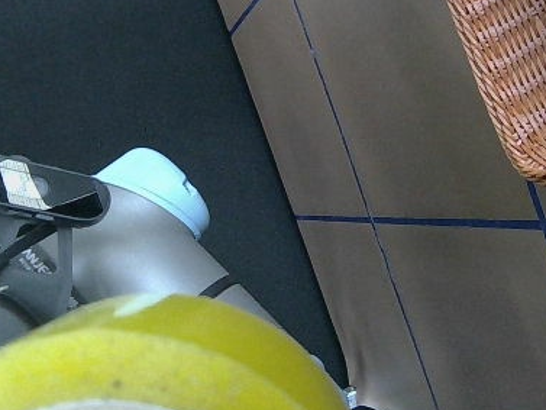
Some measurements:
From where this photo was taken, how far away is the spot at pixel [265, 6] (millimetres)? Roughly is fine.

About 1096 millimetres.

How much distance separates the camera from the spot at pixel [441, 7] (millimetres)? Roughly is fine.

About 640 millimetres.

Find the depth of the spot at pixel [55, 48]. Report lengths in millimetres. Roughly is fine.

About 1294 millimetres.

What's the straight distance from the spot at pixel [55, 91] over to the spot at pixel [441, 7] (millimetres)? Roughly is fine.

About 878 millimetres.

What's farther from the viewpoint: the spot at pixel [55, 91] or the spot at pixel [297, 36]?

The spot at pixel [55, 91].

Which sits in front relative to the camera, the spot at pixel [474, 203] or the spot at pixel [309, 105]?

The spot at pixel [474, 203].

